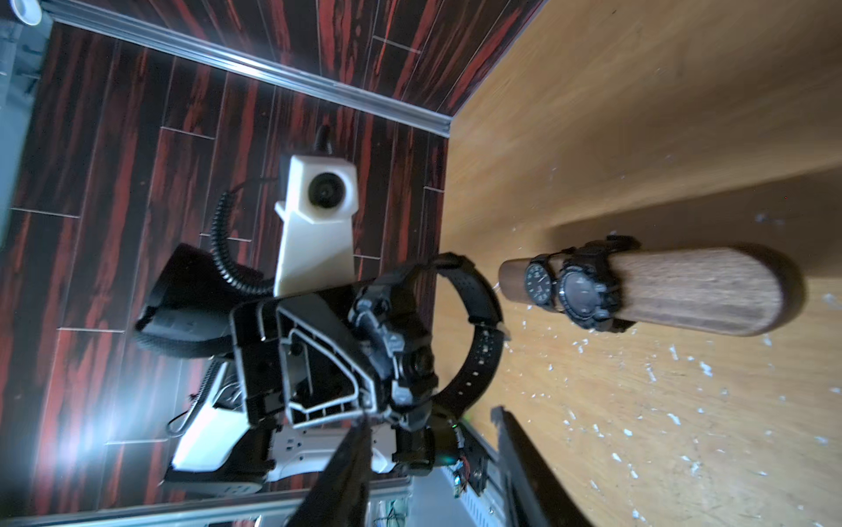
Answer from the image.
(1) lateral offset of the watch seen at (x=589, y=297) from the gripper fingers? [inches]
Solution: Right 5.0 inches
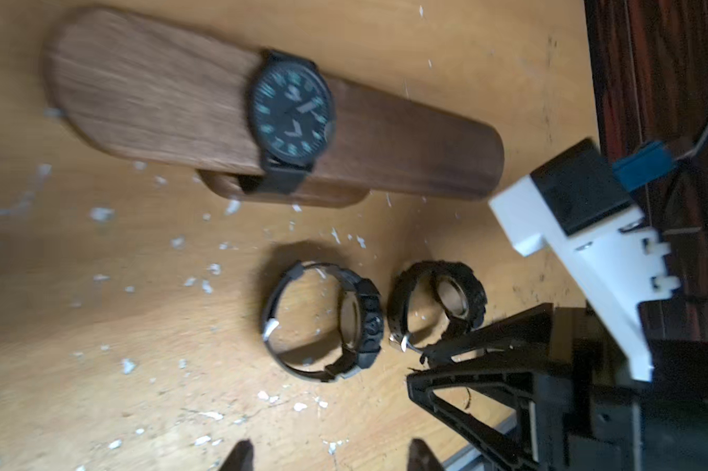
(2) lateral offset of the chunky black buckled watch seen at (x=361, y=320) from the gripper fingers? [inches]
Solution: Right 1.0 inches
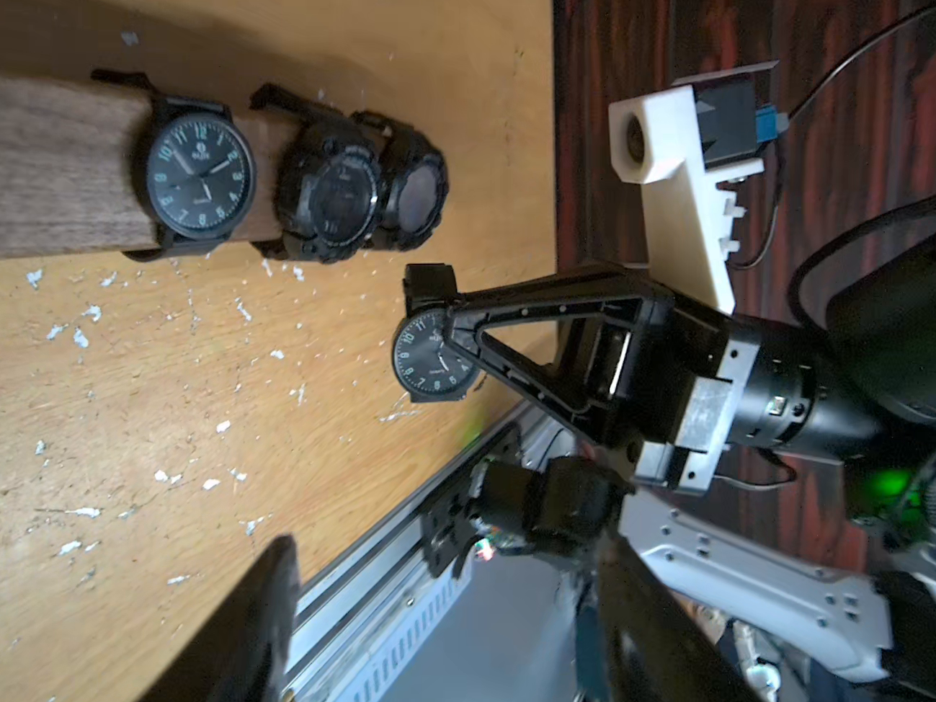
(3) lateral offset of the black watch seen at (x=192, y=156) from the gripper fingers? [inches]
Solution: Left 3.2 inches
